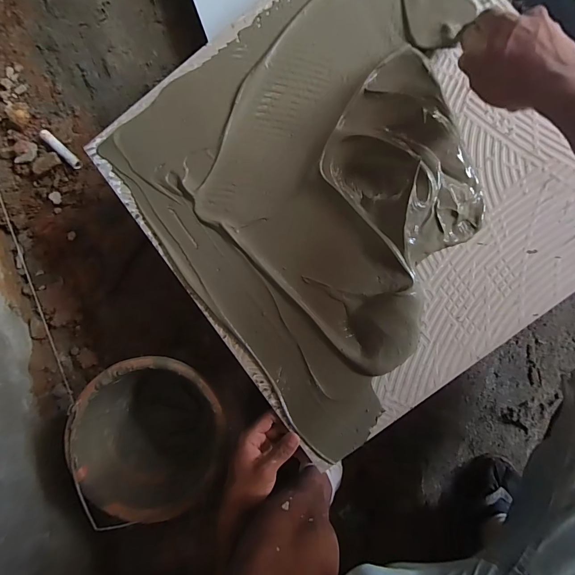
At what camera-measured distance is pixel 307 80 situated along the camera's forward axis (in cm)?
48.6

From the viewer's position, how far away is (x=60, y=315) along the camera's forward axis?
0.701 m

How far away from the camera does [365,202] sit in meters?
0.461

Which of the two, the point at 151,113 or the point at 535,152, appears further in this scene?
the point at 151,113

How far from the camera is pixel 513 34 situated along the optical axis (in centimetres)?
33.1

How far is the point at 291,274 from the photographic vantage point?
0.484 metres

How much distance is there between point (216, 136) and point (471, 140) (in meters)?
0.357

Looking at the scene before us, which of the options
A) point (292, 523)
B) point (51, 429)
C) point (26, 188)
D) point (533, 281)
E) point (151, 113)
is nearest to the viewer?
point (292, 523)

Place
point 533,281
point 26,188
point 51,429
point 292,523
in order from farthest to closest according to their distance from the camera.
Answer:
point 26,188 > point 51,429 > point 533,281 > point 292,523

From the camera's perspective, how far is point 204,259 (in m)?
0.494

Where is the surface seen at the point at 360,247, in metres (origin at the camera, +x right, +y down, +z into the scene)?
(0.102, -0.055, 0.468)

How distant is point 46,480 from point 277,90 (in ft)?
2.485

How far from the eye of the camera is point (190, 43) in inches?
26.15

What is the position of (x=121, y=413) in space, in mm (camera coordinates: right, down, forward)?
(-310, 234, 628)

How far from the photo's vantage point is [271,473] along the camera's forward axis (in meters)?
0.441

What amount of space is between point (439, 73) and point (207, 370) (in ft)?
2.094

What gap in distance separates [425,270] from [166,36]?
0.681 m

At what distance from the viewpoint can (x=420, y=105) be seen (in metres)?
0.455

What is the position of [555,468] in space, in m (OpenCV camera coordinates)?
(0.338, 0.228, 0.425)

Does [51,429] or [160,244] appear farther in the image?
[51,429]

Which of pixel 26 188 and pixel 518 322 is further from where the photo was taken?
pixel 26 188

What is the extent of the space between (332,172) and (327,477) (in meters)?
0.470

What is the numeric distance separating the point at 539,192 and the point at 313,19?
0.397m
